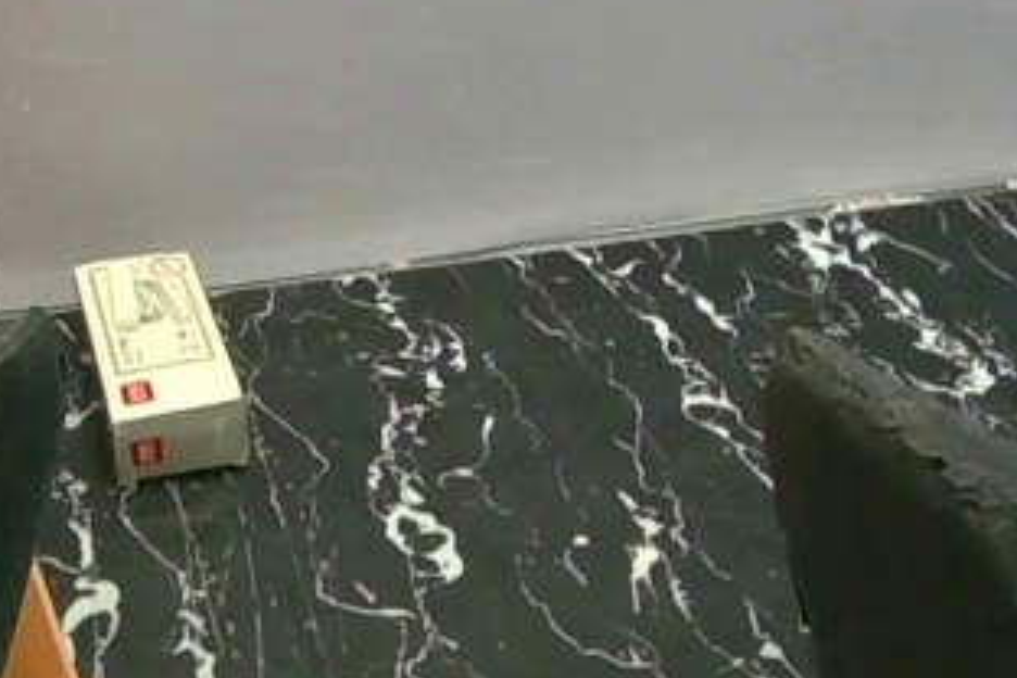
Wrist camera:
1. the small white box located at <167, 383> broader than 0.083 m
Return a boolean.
false
